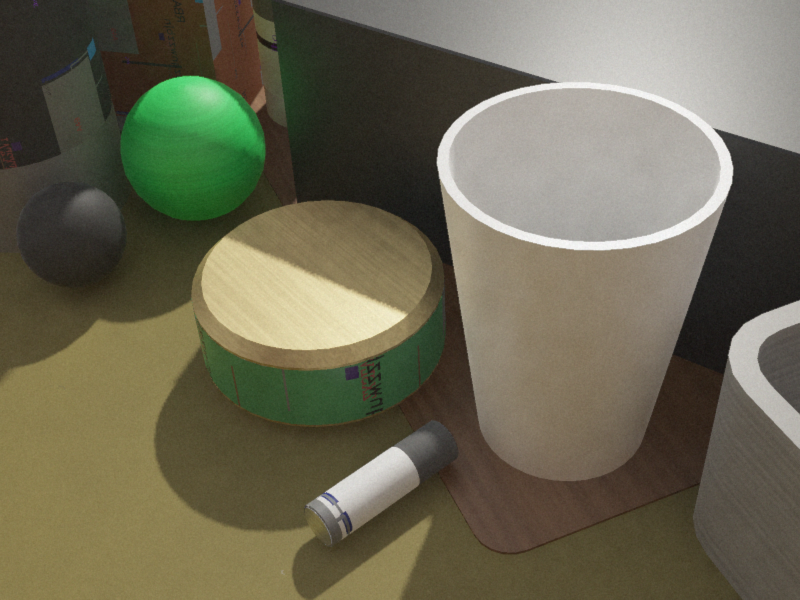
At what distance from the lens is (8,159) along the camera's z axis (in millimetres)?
412

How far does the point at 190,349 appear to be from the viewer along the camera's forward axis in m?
0.395

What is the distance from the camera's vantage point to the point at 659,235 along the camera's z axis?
10.60 inches

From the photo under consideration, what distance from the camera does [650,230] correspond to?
0.334m

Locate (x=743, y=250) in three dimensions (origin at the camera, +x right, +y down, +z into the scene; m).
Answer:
(0.105, -0.015, 0.338)

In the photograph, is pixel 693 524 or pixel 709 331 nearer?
pixel 693 524

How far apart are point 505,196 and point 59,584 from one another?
0.575 ft

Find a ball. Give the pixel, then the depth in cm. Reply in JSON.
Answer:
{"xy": [193, 148], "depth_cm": 41.2}

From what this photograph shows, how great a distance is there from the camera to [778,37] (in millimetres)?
358

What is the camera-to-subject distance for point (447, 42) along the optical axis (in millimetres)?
364

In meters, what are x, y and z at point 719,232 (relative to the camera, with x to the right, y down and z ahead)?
(0.098, -0.021, 0.340)

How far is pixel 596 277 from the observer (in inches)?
10.77

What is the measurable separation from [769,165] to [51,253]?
24.6 cm

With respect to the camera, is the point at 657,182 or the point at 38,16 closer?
the point at 657,182

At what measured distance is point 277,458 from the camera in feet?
1.167

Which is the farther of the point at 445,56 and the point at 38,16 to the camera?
the point at 38,16

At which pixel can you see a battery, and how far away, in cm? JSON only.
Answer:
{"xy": [380, 483], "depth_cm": 32.8}

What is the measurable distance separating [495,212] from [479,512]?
9.1 centimetres

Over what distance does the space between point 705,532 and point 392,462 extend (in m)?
0.093
